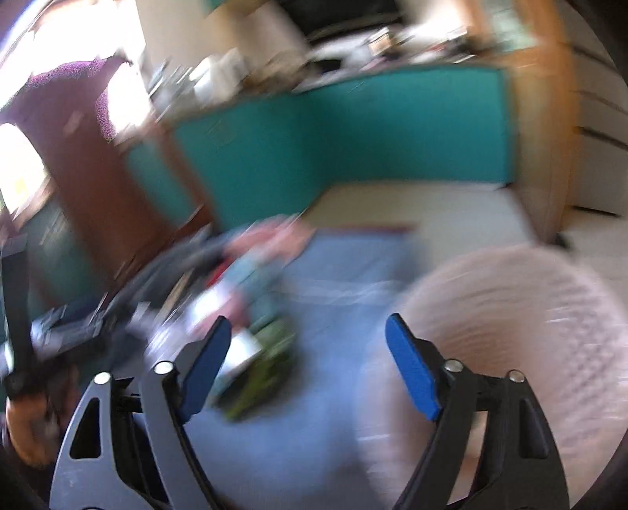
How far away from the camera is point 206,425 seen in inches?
7.29

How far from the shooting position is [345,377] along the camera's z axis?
19.8 centimetres

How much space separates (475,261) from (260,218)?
3.272 ft

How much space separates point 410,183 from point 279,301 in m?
1.400

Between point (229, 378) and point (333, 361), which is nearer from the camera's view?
point (229, 378)

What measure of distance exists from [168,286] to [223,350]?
341 millimetres

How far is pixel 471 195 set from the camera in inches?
44.37

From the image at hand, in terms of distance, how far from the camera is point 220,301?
0.246 metres

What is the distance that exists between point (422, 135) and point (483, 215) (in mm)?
573

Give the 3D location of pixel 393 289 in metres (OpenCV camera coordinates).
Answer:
(0.091, 0.038, 0.254)

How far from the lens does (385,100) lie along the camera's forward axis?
3.699ft

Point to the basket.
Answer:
(530,333)

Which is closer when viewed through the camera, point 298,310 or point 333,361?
point 333,361

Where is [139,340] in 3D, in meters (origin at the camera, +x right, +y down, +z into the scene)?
(-0.293, 0.147, 0.319)

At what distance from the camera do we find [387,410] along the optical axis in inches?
4.97

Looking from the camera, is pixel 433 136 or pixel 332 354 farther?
pixel 433 136

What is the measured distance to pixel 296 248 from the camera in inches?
14.24

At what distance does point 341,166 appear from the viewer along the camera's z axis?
1.550 metres
